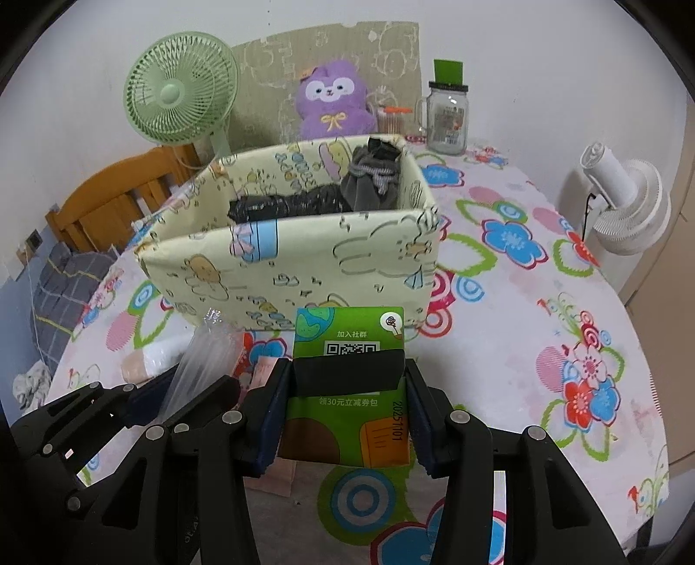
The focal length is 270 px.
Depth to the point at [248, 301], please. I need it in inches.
around 6.6 in
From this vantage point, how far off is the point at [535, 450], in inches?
around 2.1 in
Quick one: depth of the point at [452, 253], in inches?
around 9.5 in
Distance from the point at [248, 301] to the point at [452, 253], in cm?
around 18.7 cm
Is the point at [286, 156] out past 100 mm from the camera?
yes
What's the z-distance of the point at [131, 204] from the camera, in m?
around 0.617 m
